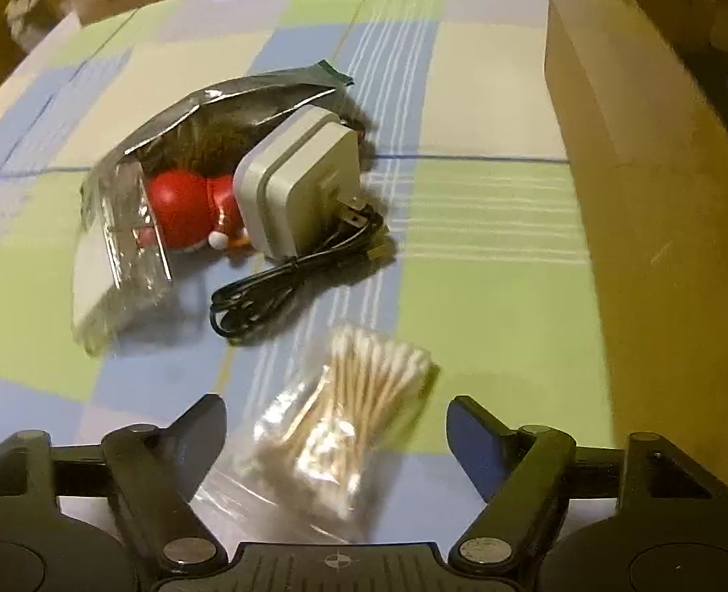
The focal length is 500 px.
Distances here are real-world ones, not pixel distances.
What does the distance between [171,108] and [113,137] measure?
11.4 cm

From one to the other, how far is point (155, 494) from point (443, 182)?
24.4 cm

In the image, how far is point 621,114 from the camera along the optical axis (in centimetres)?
17.2

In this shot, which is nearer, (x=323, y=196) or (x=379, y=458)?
(x=379, y=458)

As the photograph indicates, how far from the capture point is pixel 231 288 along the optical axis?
0.751 ft

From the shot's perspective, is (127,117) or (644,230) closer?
(644,230)

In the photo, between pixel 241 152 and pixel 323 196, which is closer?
pixel 323 196

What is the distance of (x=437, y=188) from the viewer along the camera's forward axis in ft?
0.914

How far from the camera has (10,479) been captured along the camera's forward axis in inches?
2.66

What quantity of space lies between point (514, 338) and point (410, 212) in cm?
9.2

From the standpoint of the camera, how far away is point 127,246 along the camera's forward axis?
0.730ft

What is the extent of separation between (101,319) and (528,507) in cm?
22.2

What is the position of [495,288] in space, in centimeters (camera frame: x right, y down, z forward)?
(6.3, -0.4, 23.8)

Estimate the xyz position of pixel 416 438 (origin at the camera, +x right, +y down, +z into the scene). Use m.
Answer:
(0.022, 0.059, 0.202)

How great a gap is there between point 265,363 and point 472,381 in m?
0.094

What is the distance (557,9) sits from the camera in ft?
0.832

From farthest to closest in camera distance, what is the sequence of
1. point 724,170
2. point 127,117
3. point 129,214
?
point 127,117 > point 129,214 > point 724,170

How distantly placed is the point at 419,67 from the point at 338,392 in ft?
0.840

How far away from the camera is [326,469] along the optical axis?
194 millimetres

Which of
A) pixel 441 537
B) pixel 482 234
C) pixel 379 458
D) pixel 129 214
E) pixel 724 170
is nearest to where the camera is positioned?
pixel 724 170

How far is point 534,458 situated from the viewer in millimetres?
85

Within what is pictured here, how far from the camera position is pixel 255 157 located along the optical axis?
0.708 feet

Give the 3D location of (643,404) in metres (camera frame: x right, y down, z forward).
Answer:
(0.099, 0.038, 0.157)
